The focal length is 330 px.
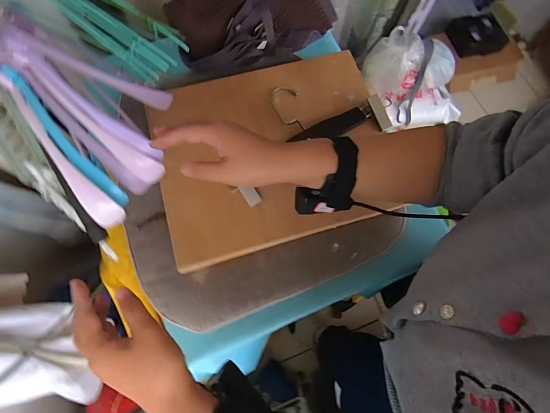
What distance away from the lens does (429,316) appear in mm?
298

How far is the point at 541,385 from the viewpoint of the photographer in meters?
0.19

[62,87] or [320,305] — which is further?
[320,305]

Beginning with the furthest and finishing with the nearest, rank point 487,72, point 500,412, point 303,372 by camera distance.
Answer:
point 487,72 > point 303,372 > point 500,412

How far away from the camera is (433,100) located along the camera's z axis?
115.1 centimetres

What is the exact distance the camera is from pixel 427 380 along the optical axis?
0.27 meters

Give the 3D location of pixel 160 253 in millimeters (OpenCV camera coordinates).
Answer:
(-178, 72, 507)

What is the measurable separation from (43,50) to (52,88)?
0.191 feet

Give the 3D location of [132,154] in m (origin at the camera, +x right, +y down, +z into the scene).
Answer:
(-0.184, -0.067, 0.407)

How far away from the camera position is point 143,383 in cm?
29.0

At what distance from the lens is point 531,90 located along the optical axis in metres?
1.52

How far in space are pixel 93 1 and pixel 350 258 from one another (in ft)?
1.72

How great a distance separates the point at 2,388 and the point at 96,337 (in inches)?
13.32

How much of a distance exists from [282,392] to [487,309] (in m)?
0.98

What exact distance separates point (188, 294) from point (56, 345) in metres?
0.34

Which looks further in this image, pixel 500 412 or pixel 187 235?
pixel 187 235

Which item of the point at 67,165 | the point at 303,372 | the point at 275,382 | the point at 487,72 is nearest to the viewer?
the point at 67,165

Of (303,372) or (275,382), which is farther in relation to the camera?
(303,372)

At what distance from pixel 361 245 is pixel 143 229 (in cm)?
34.5

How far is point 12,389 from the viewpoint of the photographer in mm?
509

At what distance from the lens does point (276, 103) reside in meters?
0.53

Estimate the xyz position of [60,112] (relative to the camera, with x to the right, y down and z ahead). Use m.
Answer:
(-0.273, -0.119, 0.395)

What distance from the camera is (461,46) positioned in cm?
145.5
